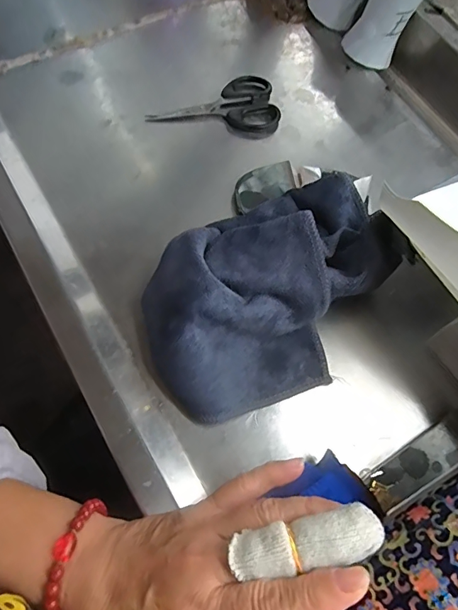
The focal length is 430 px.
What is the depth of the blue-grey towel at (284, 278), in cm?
33.2
